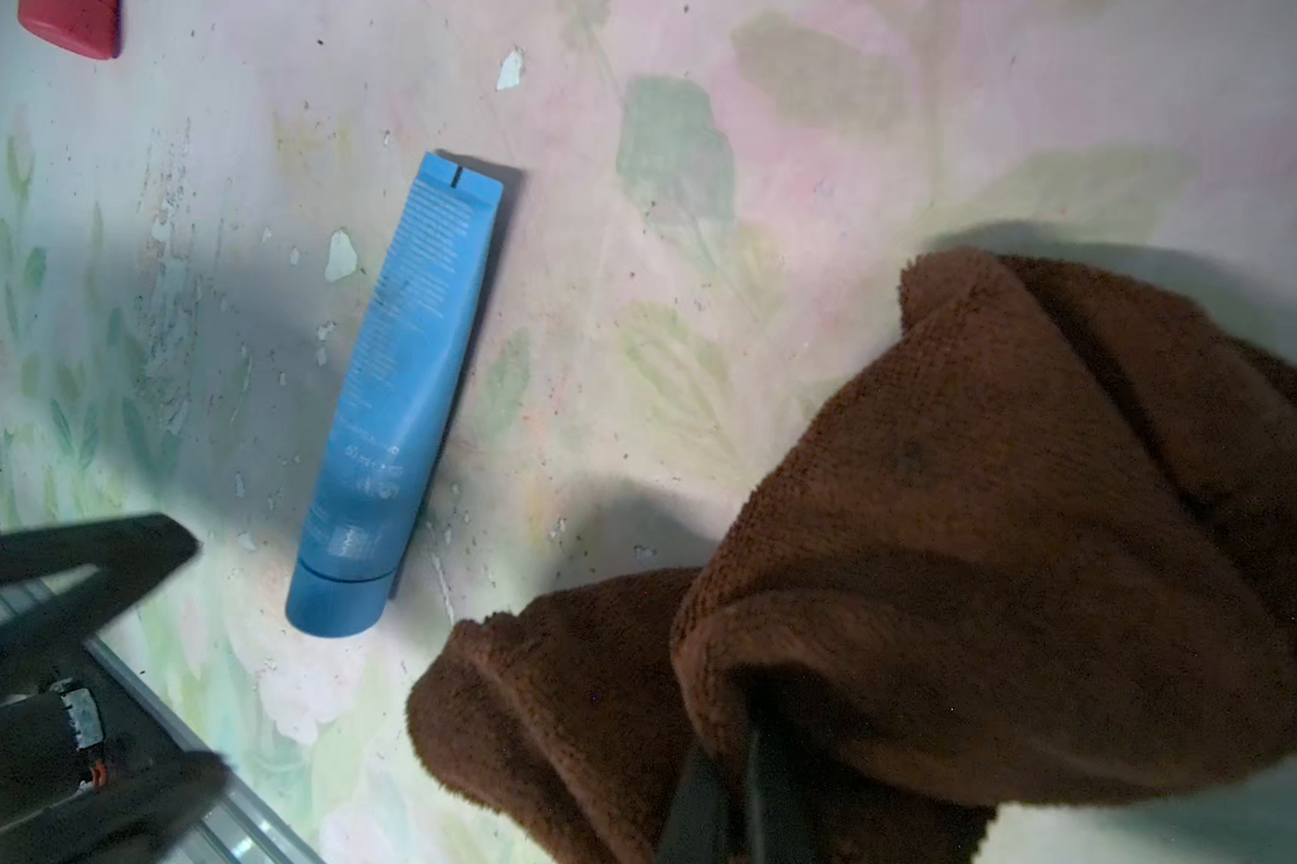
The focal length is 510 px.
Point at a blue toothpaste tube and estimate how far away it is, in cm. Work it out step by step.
Location: (393, 406)
Edge pixels: (328, 637), (462, 168)
Apparent span = √((462 − 328)² + (637 − 168)²) = 488 px
Real span ≈ 15.7 cm
Depth = focal length × real span ÷ apparent span = 510 × 15.7 ÷ 488 = 16.4 cm
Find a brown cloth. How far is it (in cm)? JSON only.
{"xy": [1088, 485], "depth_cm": 7.6}
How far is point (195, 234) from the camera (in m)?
0.249
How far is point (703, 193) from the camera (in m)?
0.129
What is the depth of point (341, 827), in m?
0.224
